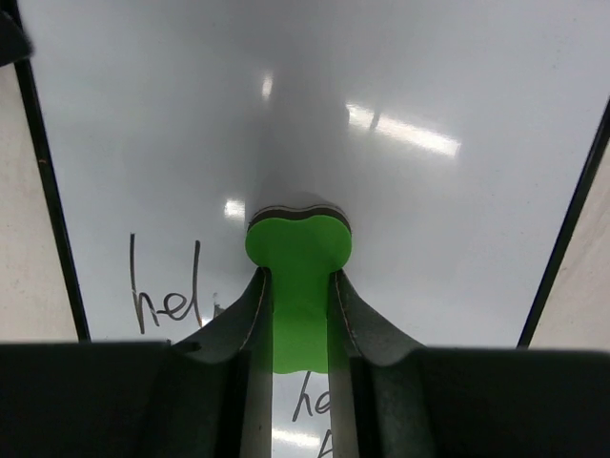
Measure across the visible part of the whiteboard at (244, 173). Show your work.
Actual size ≈ 20.7 cm
Opposite edges: (56, 173), (579, 173)
Apparent size = 579 − 56 = 523 px
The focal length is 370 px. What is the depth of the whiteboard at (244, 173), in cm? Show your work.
Distance from the camera = focal length × actual size / apparent size = 370 × 20.7 / 523 = 14.6 cm
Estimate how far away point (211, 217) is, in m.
0.152
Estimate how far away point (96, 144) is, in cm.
13.9
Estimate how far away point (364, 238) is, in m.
0.157
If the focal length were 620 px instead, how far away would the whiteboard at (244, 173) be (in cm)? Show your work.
Distance from the camera = focal length × actual size / apparent size = 620 × 20.7 / 523 = 24.5 cm
